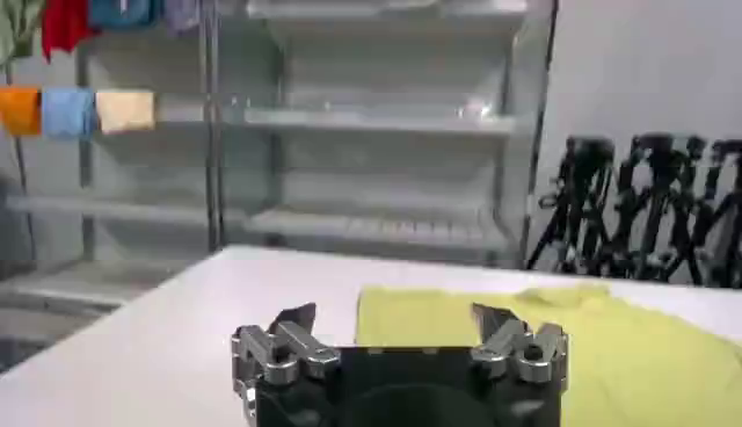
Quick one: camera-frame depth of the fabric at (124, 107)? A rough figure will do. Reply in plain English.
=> The z-distance from the camera to the fabric at (124, 107) is 4 feet.
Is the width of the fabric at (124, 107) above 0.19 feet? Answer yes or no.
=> yes
